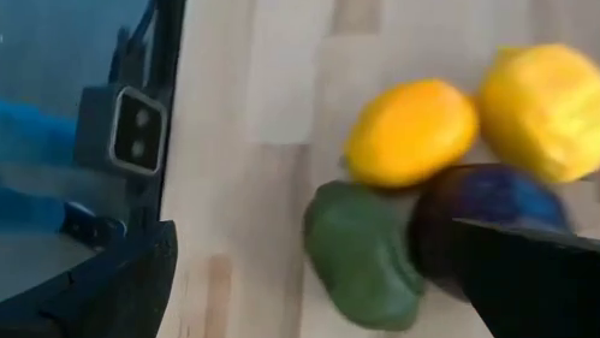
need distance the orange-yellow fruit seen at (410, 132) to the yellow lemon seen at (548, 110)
Estimated: 59 millimeters.
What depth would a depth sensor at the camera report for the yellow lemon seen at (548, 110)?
Depth: 175 millimeters.
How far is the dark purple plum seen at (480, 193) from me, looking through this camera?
Somewhere near 169 millimeters.
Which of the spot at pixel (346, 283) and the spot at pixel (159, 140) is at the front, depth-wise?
Closer: the spot at pixel (346, 283)
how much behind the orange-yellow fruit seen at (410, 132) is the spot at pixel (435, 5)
Around 55 millimeters, I think.
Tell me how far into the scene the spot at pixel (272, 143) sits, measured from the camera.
About 237 millimeters.
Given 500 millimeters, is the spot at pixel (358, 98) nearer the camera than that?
Yes.
